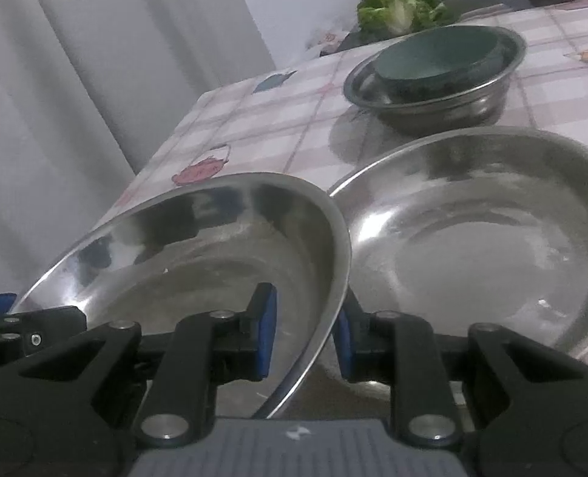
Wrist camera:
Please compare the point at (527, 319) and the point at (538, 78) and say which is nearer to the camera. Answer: The point at (527, 319), by the look of it.
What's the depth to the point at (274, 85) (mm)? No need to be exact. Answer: It's 614 mm away.
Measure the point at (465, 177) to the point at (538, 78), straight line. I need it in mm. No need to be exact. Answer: roughly 171 mm
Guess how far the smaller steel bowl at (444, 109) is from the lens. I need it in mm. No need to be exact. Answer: It's roughly 316 mm from the lens.
